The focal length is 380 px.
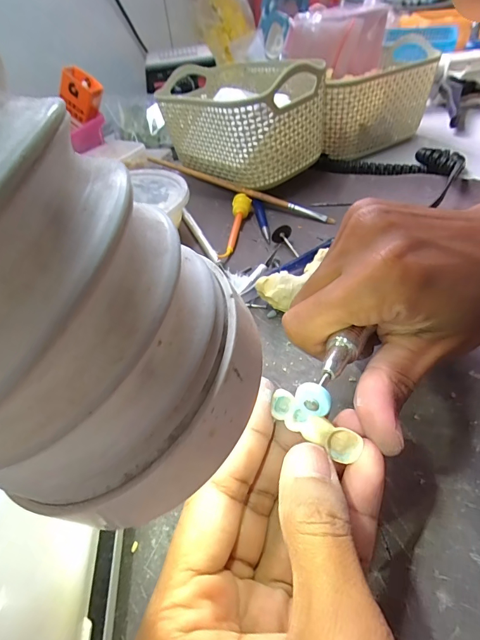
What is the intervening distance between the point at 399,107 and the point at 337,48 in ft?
0.391

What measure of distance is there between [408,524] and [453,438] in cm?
5.0

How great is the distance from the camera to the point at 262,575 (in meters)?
0.129

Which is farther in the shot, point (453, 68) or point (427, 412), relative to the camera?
point (453, 68)

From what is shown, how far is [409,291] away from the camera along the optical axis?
0.463 feet

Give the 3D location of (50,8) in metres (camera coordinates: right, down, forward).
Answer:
(-0.262, -0.431, 0.524)

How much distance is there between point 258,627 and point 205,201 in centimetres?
34.8

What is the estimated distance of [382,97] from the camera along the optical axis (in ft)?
1.260

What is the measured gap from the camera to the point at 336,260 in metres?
0.164

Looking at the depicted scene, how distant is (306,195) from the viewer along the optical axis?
1.223 feet

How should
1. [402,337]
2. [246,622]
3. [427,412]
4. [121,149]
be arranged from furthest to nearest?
[121,149]
[427,412]
[402,337]
[246,622]

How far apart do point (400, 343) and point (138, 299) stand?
0.423ft

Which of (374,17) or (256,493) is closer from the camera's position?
(256,493)

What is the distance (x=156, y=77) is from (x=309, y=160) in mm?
288

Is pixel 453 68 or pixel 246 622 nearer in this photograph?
pixel 246 622

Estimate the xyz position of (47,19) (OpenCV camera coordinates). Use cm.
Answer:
(-27.2, -42.4, 53.5)

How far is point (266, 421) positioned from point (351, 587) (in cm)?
5.3

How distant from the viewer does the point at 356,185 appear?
0.383 metres

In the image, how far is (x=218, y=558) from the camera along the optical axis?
109 mm

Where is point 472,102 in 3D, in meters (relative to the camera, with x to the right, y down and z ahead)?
(0.314, -0.293, 0.512)

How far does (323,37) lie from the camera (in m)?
0.418

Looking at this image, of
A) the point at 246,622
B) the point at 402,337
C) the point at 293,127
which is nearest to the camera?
the point at 246,622

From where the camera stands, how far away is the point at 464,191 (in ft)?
1.132
